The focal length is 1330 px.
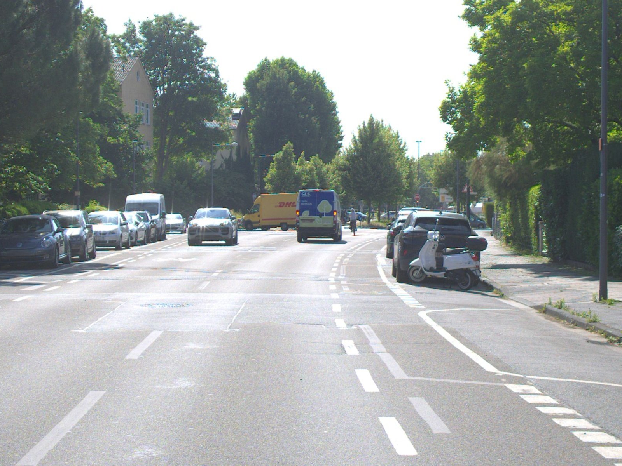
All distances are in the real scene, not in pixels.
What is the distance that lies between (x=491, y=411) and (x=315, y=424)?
1603mm

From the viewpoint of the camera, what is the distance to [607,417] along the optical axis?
394 inches

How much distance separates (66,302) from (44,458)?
520 inches

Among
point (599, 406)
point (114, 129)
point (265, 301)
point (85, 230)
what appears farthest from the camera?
point (114, 129)

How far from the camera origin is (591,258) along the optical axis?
34.7m

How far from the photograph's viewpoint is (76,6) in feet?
133

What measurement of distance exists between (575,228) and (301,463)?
31.0 meters

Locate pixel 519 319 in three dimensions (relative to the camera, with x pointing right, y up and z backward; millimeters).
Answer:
(3134, -1289, -20074)

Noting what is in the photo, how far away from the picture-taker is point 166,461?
7.94m

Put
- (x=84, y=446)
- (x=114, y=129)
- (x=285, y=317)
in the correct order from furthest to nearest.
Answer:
(x=114, y=129) → (x=285, y=317) → (x=84, y=446)

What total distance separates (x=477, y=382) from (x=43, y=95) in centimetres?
2905

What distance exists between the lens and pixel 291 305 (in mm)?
21081

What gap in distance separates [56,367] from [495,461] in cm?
554

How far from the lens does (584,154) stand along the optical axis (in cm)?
3842

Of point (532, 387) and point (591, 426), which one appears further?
point (532, 387)

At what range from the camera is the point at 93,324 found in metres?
17.2

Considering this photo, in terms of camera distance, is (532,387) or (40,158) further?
(40,158)

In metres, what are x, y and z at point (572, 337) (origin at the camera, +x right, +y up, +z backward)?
(3.32, -1.32, -17.01)

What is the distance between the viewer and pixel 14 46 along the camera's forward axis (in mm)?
37114

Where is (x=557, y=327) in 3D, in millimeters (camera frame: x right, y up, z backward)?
(3442, -1323, -18697)

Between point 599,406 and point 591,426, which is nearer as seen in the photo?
point 591,426

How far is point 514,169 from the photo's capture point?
47.4 m

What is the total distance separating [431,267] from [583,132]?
11.7 meters
